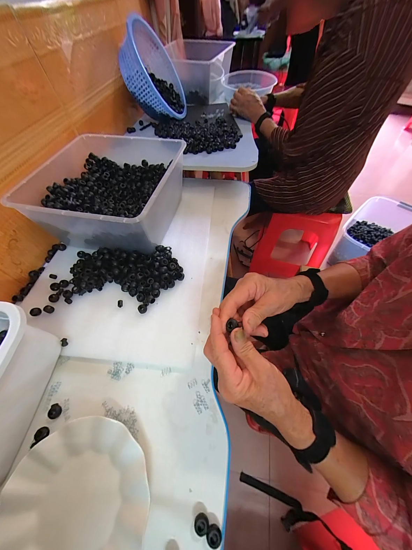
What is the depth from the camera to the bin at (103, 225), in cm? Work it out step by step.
Edges: (2, 198), (176, 210)
Physical size across the view ≈ 43.5 cm
Apparent size = √((176 − 2)² + (210 − 198)²) = 174 px
Focal length ≈ 190 px
Depth = focal length × physical size ÷ apparent size = 190 × 43.5 ÷ 174 = 47.5 cm
